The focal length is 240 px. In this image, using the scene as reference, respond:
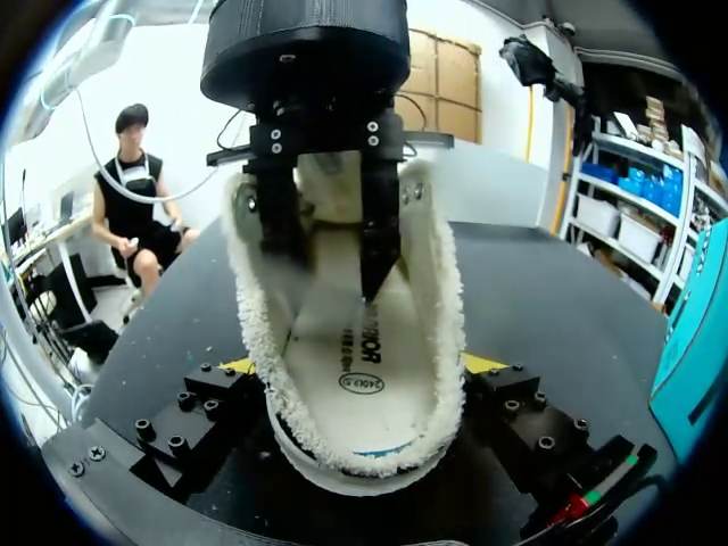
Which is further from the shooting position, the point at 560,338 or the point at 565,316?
the point at 565,316

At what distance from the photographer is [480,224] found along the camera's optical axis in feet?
1.305

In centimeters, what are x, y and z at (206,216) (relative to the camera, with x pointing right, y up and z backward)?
(-113.4, 38.3, -143.2)

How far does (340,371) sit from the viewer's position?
0.090 metres

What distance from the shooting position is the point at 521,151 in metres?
1.513

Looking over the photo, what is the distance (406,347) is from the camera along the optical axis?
10.2 cm

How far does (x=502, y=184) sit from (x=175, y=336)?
0.504 meters

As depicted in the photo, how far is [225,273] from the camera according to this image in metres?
0.204

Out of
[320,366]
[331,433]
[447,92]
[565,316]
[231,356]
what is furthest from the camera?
[447,92]

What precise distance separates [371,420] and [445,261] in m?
0.064

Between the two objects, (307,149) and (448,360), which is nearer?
(448,360)

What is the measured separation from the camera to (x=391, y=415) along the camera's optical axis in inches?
2.77

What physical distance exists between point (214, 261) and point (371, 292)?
18.9 centimetres

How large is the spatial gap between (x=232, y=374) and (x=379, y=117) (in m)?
0.131

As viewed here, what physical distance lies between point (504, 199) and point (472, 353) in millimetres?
376

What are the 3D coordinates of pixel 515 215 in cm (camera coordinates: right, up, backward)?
(30.9, 11.1, -41.4)

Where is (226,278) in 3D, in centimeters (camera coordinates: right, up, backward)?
(-12.7, -0.7, -19.7)

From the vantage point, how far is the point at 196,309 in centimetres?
15.3

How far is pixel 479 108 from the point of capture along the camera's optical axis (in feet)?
4.324

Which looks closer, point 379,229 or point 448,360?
point 448,360

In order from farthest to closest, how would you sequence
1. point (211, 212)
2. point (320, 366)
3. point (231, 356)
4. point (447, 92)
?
point (211, 212) → point (447, 92) → point (231, 356) → point (320, 366)

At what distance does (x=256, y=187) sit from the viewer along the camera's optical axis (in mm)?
115

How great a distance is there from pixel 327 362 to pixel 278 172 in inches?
3.81
